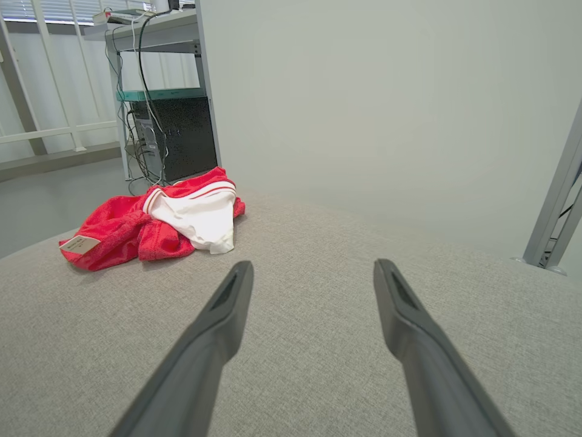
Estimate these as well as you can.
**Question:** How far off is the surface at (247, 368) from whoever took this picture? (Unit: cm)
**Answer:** 22.3 centimetres

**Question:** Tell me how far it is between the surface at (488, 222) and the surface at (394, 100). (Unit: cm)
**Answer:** 33.8 centimetres

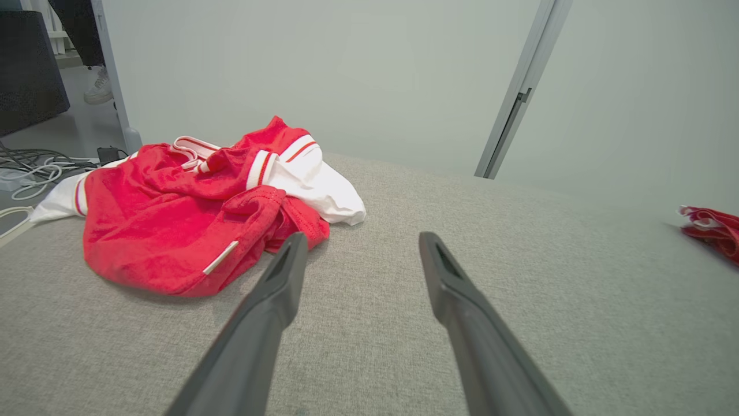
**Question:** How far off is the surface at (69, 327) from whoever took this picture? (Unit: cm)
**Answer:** 17.5 centimetres

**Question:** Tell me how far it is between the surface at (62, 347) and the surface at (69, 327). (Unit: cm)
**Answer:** 1.4 centimetres

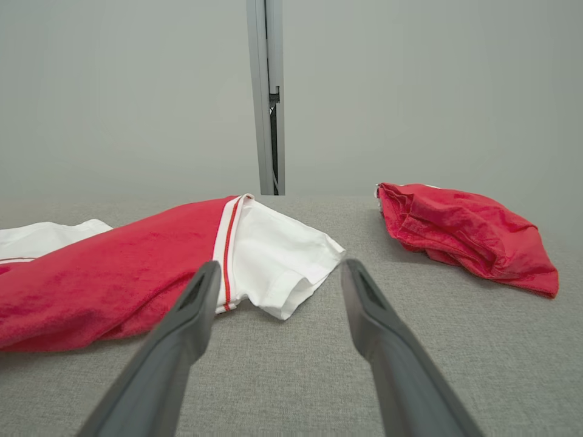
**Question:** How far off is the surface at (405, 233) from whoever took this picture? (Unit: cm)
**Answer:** 29.3 centimetres

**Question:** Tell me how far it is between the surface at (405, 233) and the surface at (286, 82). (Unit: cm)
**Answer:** 52.3 centimetres

